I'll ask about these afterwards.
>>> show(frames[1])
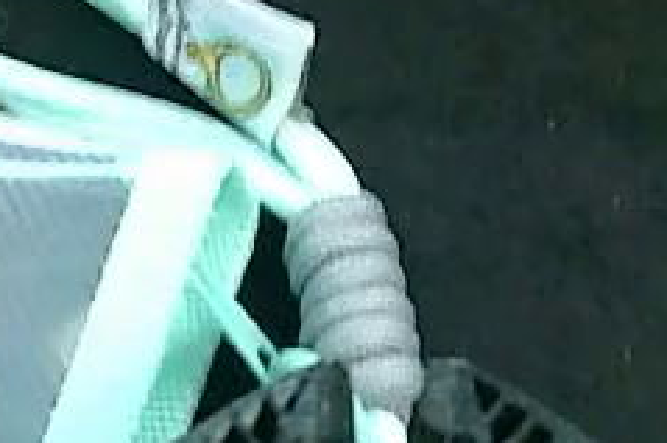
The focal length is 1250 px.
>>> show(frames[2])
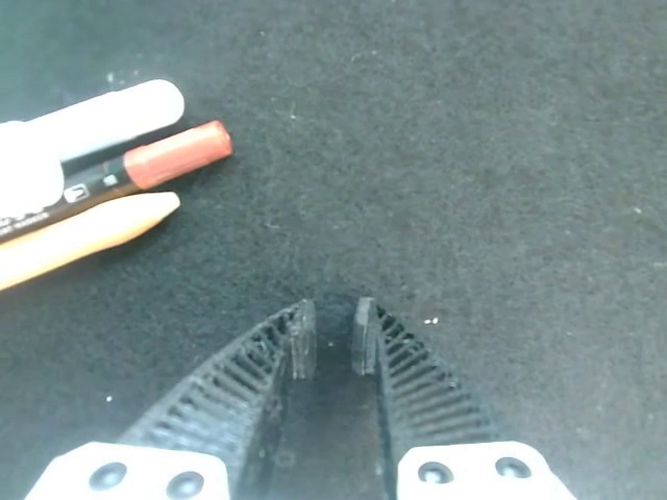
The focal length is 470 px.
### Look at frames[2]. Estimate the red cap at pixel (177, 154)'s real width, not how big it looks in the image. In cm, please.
1.1

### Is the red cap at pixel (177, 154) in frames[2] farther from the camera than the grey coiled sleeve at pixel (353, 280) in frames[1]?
No

